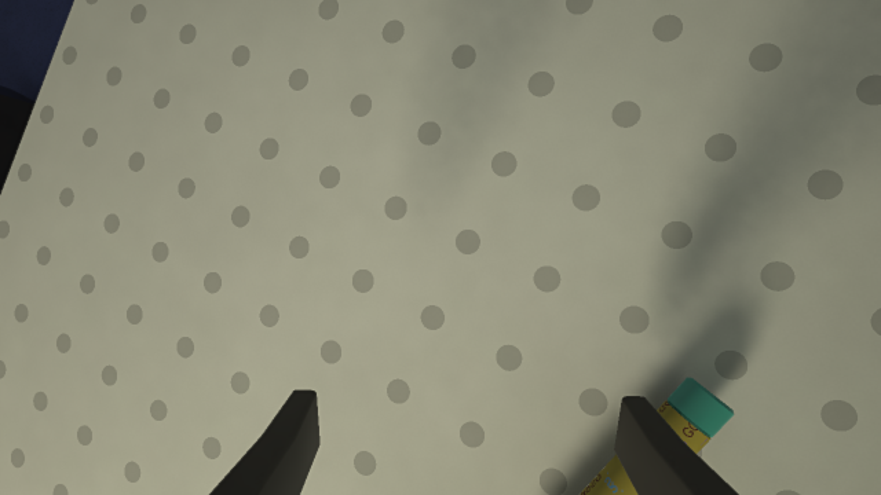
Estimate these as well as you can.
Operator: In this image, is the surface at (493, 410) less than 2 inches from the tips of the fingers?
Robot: Yep
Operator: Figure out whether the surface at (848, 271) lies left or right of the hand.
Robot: Right
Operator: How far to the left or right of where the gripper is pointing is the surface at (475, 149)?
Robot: 0.2 inches to the right
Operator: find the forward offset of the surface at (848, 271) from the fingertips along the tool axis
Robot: 0.8 inches
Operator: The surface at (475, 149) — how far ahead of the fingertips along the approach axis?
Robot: 2.6 inches
